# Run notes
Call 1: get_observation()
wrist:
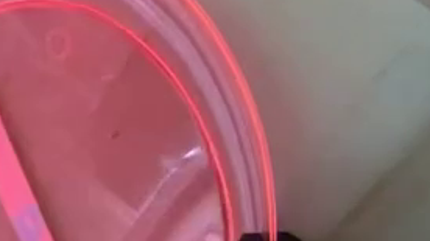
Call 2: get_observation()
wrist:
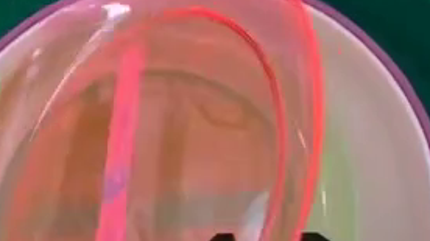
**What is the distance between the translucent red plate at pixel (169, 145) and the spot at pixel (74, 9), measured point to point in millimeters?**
I get 63 mm.

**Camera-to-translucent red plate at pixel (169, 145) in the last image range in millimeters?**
The depth is 191 mm.

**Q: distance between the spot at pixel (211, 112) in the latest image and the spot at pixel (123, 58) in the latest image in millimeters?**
Straight line: 40 mm.

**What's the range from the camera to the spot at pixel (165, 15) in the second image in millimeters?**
About 196 mm from the camera.

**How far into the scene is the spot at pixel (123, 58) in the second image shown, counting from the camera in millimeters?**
That's 198 mm.

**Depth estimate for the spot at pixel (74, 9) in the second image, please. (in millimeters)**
It's 195 mm away.

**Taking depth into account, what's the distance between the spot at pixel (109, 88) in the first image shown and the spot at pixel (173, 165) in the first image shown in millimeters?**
About 25 mm apart.

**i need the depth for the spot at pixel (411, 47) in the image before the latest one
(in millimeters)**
Roughly 91 mm.

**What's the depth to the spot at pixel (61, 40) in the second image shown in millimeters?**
Close to 194 mm.

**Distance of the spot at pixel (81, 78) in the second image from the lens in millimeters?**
Around 195 mm.

